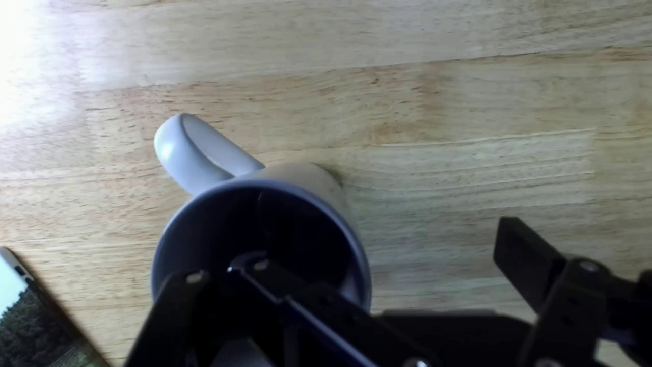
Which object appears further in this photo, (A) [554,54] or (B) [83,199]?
(B) [83,199]

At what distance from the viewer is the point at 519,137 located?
252mm

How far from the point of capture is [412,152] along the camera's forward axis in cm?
25.7

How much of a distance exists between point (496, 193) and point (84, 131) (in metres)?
0.29

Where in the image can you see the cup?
(305,179)

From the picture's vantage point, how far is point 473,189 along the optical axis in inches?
10.24

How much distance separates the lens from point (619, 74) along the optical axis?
243mm

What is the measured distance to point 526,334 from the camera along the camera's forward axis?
8.9 cm

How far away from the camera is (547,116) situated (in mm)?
249

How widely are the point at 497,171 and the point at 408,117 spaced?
7.2 centimetres

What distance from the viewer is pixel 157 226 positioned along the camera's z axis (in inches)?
10.78

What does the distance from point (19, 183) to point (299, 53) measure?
22.3 centimetres

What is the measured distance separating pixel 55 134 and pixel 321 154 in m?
0.19

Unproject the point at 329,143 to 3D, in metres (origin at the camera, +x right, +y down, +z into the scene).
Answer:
(0.001, -0.029, 0.258)

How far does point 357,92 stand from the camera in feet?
0.82

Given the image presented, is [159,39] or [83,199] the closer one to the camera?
[159,39]

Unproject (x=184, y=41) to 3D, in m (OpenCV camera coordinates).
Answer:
(-0.096, -0.096, 0.249)
